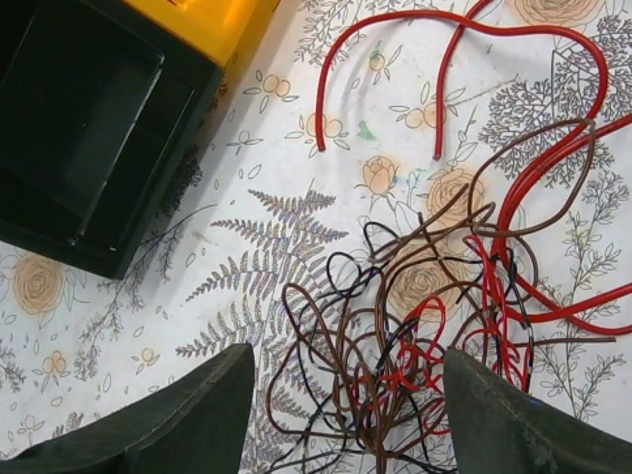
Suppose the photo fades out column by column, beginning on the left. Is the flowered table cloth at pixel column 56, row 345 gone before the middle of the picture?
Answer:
yes
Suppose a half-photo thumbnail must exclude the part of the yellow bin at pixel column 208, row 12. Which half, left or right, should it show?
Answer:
right
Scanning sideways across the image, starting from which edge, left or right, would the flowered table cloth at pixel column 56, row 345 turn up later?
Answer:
right
